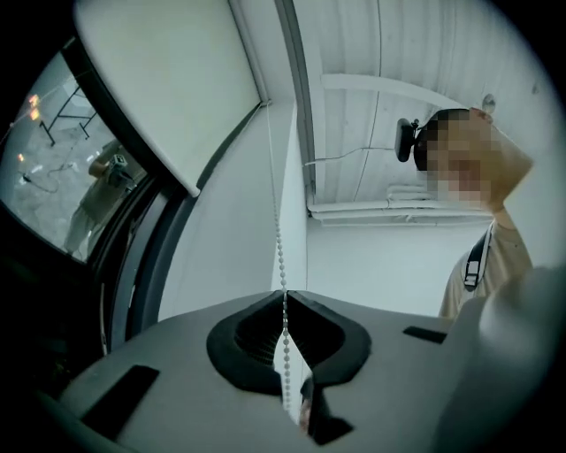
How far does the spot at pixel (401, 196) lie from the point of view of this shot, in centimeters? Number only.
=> 137.5
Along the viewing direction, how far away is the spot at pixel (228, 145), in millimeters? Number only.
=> 453
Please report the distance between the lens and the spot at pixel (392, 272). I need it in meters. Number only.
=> 1.426
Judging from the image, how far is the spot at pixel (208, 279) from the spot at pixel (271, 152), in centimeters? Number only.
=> 34.7
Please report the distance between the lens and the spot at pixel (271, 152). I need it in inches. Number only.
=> 13.8
